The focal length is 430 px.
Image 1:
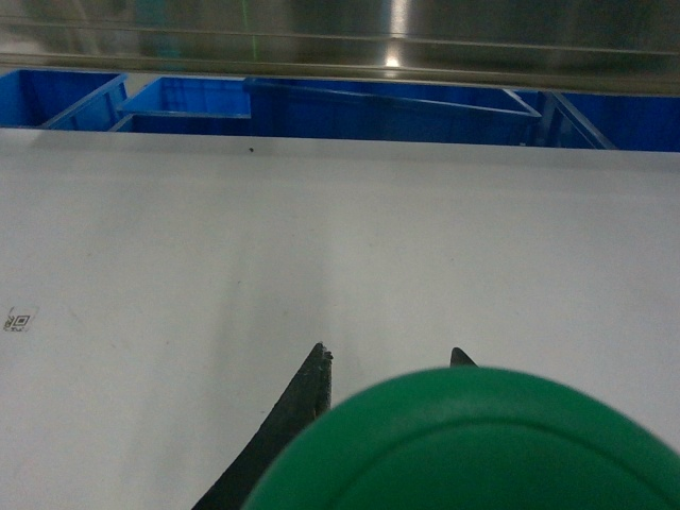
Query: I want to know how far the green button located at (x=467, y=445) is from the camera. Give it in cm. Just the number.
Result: 5.7
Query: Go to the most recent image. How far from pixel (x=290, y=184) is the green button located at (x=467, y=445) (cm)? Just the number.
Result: 35.1
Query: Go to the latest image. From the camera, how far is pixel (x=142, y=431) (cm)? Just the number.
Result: 23.6
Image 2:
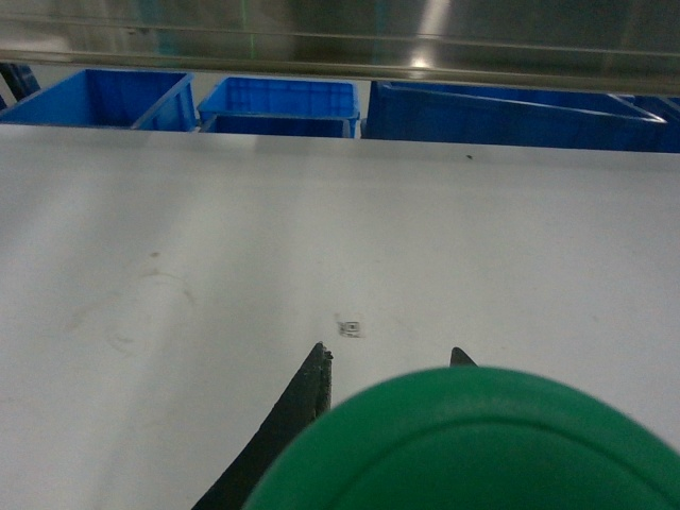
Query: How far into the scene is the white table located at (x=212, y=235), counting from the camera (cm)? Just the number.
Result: 34.2
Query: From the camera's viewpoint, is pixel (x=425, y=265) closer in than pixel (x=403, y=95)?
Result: yes
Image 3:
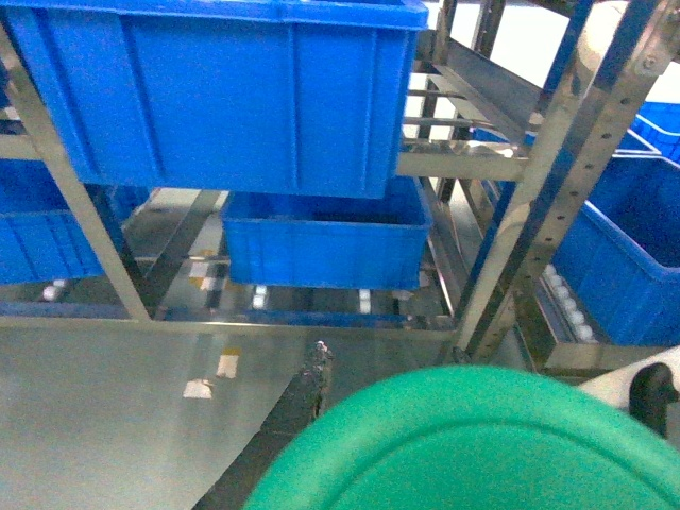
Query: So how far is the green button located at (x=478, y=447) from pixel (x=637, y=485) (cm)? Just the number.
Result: 2.4
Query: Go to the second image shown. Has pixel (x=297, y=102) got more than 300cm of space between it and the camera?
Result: no
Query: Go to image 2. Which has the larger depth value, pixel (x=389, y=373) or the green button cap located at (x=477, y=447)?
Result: pixel (x=389, y=373)
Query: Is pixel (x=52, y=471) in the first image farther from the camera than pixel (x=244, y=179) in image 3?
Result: no
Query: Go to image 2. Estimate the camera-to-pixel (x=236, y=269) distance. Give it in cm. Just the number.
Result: 31.8
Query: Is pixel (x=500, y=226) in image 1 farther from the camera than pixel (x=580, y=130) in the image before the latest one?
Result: no
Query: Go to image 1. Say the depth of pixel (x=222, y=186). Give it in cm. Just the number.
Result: 38.4
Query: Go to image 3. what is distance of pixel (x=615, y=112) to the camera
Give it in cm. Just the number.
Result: 57.2
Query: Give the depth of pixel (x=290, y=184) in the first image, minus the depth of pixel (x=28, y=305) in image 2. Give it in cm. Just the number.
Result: 9.9
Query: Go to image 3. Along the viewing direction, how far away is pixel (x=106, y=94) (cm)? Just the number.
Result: 38.0
